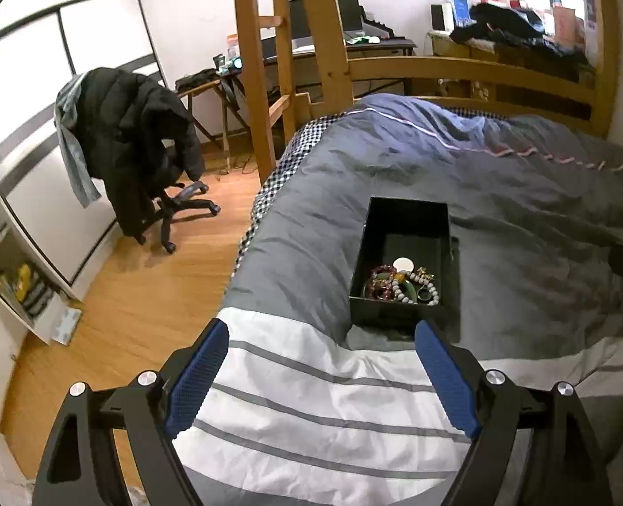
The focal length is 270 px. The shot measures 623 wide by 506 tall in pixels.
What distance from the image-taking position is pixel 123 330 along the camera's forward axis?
109.8 cm

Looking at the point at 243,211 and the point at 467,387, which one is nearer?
the point at 467,387

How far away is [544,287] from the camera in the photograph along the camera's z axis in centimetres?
29.4

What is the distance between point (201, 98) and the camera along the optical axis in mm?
1920

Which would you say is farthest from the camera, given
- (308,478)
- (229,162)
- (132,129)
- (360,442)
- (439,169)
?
(229,162)

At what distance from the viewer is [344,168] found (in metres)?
0.467

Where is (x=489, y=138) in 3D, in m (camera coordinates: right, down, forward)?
(0.450, -0.294, 0.544)

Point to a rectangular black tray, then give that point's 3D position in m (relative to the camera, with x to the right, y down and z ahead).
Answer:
(404,312), at (0.104, 0.068, 0.290)

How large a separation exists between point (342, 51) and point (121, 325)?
1.528 meters

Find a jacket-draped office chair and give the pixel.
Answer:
(145, 153)

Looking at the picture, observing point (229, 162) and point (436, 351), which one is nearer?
point (436, 351)

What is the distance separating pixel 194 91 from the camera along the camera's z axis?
4.704 ft

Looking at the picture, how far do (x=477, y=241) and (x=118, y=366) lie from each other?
1.420 meters

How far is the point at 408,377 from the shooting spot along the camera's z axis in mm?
275

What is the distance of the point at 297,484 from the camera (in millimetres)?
192

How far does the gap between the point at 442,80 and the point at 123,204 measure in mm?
1981

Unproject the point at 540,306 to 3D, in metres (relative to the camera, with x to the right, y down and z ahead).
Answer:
(0.321, 0.077, 0.279)

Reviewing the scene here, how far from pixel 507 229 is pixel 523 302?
12.8 cm

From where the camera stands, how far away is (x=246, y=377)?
251 mm
